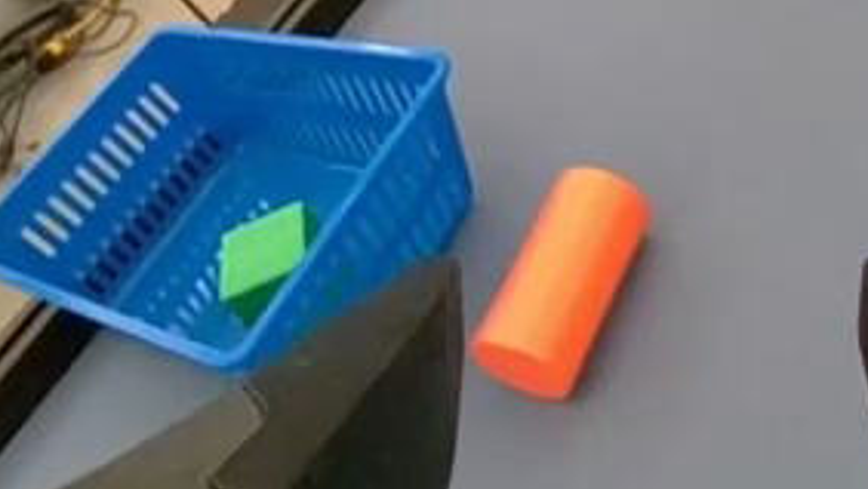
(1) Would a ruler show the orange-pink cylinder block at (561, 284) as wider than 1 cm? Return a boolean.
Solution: true
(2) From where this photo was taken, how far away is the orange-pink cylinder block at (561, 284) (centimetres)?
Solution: It's 27.2 cm away.
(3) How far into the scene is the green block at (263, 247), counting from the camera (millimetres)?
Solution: I'd say 319 mm.
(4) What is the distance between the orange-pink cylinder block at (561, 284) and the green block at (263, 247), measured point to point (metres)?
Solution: It comes to 0.107 m.
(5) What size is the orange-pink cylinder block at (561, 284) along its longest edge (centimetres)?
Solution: It comes to about 6.7 cm.
